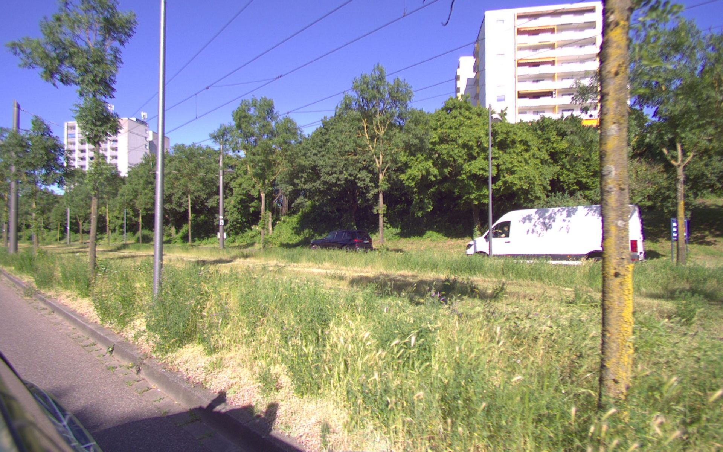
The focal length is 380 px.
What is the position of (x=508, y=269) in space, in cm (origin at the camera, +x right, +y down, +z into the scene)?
(410, 115, 1006)

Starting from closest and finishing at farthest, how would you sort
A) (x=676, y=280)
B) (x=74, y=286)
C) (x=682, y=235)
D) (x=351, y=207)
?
(x=74, y=286) → (x=676, y=280) → (x=682, y=235) → (x=351, y=207)

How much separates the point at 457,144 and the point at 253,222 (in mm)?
34909

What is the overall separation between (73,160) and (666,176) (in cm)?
3217

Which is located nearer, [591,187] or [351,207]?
[591,187]

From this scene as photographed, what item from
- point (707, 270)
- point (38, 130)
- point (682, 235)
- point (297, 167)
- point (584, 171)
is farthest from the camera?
point (584, 171)

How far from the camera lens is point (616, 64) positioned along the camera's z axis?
202 centimetres

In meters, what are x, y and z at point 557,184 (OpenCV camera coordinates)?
(15.70, -3.09, 29.27)

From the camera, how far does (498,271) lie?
10.5 metres

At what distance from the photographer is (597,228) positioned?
14.0m

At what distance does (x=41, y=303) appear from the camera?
315 inches

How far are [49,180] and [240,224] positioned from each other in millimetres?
29866

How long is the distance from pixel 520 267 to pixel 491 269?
750 millimetres

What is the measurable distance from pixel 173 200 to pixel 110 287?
40820 millimetres

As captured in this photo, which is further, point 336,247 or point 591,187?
point 591,187

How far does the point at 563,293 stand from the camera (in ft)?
24.2

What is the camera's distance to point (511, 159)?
23.7 meters

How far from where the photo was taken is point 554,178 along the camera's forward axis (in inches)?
1152

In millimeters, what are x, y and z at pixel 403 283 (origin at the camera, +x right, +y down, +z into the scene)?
(1129, 1353, 8998)

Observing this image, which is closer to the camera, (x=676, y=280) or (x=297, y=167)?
(x=676, y=280)

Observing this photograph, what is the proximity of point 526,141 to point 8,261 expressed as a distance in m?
30.5

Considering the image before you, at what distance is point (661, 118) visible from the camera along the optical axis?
443 inches

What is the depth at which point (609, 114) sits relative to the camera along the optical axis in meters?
2.04
